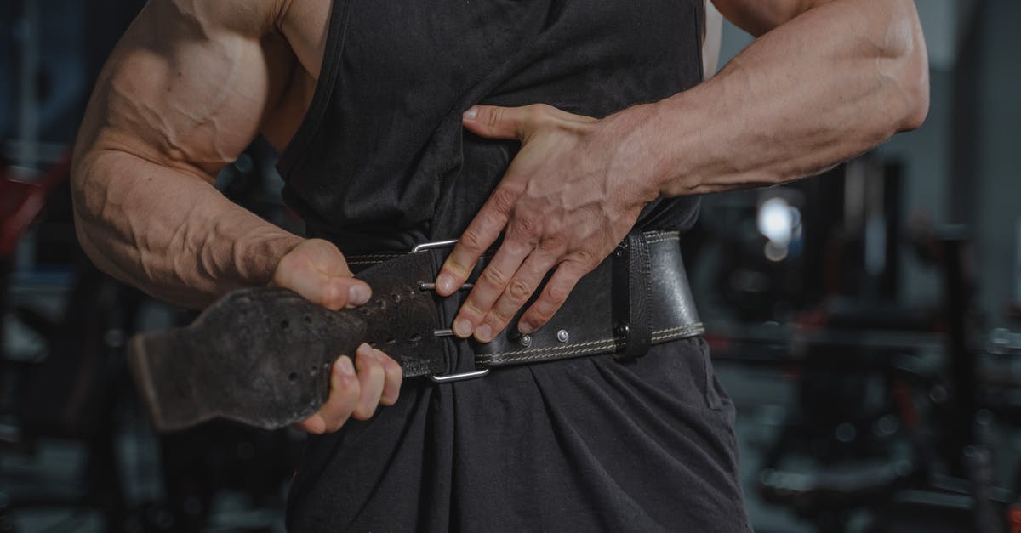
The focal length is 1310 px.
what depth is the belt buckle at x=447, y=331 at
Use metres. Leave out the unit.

1.044

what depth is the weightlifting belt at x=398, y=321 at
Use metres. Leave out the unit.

1.018

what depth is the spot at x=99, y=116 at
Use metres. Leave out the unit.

1.172

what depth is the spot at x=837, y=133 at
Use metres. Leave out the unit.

1.062

